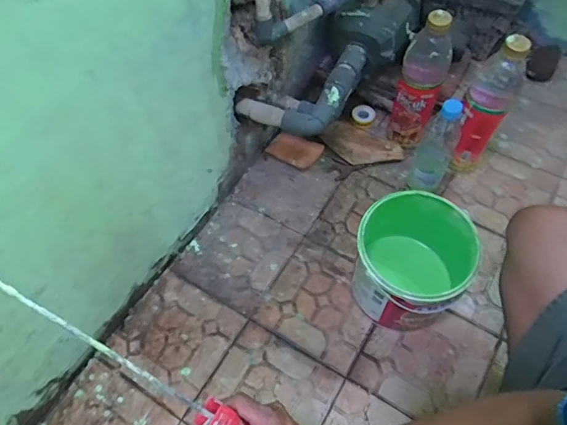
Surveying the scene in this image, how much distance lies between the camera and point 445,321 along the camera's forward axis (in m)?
0.796

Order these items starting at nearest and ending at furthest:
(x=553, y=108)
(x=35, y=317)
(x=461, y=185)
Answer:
1. (x=35, y=317)
2. (x=461, y=185)
3. (x=553, y=108)

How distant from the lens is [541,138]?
0.997 metres

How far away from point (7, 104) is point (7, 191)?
0.342ft

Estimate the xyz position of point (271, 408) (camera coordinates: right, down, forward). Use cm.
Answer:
(-1.3, 20.5, 45.9)

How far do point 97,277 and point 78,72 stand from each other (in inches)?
13.12

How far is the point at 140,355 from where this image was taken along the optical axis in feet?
2.540

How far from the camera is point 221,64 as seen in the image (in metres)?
0.724

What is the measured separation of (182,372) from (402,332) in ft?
1.305

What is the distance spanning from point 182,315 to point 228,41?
0.492 m

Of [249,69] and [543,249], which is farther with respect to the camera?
[249,69]

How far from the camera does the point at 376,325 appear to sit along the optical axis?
0.802m

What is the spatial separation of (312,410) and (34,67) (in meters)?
0.634

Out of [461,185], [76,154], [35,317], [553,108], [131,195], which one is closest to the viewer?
[76,154]

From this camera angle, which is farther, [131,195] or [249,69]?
[249,69]

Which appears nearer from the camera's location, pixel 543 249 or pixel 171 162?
pixel 543 249

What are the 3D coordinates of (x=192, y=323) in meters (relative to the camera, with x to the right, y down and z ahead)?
(-0.168, 0.205, 0.810)

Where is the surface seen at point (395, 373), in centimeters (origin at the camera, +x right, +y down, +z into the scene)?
(19.2, 27.7, 75.5)

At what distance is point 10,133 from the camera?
0.461 meters

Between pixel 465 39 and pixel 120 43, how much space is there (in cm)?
79.7

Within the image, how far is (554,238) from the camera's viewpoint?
57.7 cm

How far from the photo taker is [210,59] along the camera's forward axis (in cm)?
69.2

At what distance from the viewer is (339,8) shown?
0.836 m
